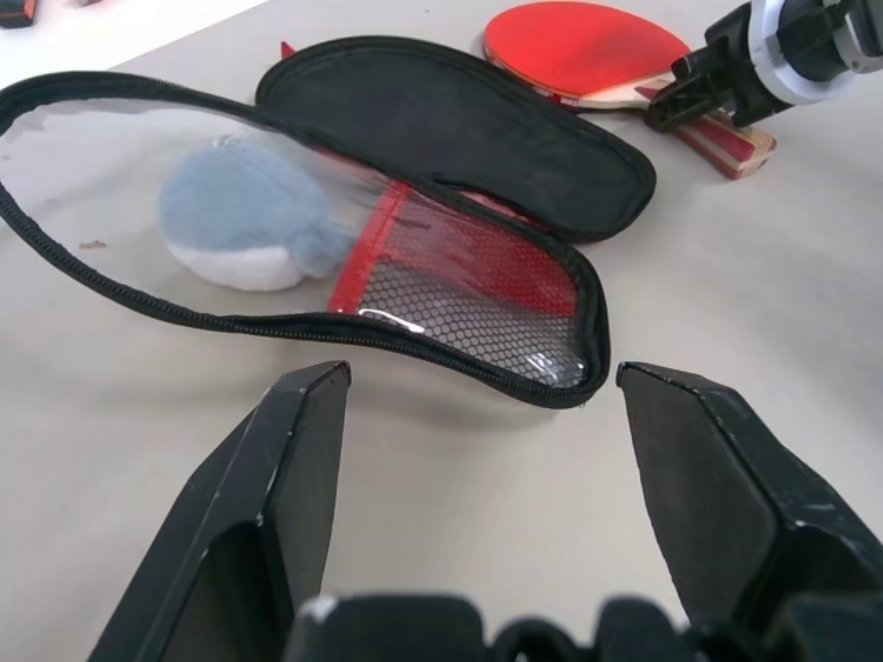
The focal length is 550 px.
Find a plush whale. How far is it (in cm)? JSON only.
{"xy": [242, 219], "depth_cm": 22.5}
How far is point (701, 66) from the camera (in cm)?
30.3
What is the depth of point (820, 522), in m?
0.059
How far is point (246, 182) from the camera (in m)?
0.230
